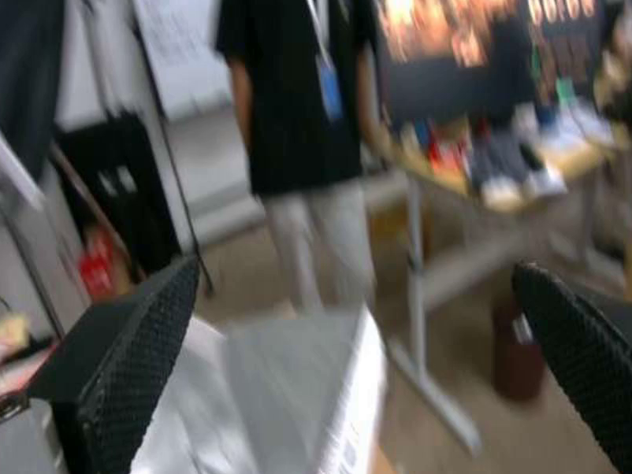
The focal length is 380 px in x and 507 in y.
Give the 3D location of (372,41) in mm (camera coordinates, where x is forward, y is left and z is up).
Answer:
(1117, -162, 424)

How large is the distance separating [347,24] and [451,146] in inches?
16.25

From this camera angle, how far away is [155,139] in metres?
2.428

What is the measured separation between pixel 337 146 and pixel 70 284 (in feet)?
5.224

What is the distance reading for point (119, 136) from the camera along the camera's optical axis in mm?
2337

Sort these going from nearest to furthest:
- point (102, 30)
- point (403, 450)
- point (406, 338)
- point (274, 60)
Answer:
1. point (274, 60)
2. point (403, 450)
3. point (406, 338)
4. point (102, 30)

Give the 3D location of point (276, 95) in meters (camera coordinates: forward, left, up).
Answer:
(1.146, 0.117, 0.313)

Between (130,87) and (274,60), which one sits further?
(130,87)

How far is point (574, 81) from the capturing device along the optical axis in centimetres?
125.5

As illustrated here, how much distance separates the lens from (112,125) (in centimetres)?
230.6

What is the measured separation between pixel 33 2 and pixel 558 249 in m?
2.348

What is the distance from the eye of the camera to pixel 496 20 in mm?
1146

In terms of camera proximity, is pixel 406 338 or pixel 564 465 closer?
pixel 564 465

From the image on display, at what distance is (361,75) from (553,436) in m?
1.115

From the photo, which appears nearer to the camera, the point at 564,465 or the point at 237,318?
the point at 564,465

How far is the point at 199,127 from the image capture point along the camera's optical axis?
8.648 feet

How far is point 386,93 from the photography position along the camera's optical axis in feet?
3.720

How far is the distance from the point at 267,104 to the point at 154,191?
1639mm

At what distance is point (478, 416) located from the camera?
1.400 m

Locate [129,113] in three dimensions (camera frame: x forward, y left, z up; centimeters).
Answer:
(230.9, 111.6, 55.1)

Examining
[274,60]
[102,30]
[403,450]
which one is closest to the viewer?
[274,60]

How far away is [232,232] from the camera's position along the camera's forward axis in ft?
9.757

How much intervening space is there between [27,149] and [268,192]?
0.634 m
